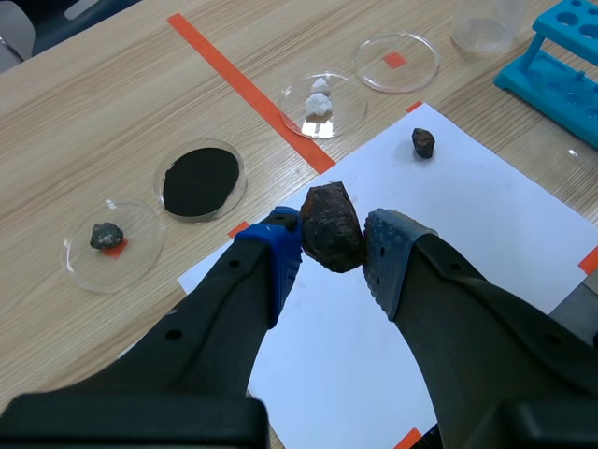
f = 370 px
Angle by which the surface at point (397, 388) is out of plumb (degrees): 89
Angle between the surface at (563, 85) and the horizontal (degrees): 1
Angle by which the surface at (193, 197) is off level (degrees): 1
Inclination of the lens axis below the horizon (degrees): 62
